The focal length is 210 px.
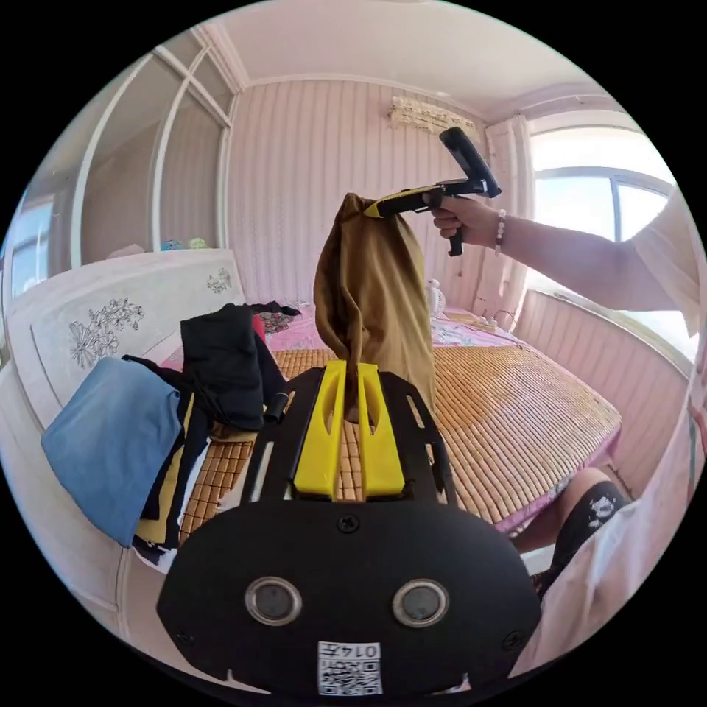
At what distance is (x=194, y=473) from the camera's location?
1.008 feet

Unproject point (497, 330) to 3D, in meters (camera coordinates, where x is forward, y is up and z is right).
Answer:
(1.301, 0.215, 1.044)

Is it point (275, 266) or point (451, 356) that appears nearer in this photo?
point (451, 356)

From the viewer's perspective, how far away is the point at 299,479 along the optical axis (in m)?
0.06

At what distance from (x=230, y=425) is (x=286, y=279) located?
159.2 cm

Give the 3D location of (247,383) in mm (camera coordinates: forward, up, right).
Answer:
(440, -54, -249)

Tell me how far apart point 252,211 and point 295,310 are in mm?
980

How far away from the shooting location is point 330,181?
1.34 meters

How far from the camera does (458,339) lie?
3.564ft

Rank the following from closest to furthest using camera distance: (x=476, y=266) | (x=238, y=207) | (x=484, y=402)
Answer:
(x=484, y=402) < (x=238, y=207) < (x=476, y=266)

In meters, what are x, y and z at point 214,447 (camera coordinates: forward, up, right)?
(0.394, -0.204, -0.328)

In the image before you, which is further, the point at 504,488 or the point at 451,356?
the point at 451,356

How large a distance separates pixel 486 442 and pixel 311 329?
965 mm

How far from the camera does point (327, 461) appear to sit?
67mm

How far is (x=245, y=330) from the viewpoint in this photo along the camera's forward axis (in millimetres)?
486

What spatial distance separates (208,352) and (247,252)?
59.36 inches

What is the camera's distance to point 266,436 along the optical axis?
7.4 centimetres

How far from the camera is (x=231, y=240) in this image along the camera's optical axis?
142.0 centimetres

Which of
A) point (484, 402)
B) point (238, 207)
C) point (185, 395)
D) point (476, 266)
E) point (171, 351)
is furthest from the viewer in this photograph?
point (476, 266)

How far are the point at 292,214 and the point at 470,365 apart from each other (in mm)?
1711

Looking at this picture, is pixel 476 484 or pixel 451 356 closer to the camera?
pixel 476 484

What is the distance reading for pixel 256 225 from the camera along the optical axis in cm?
141.5

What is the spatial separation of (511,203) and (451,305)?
1.22 meters
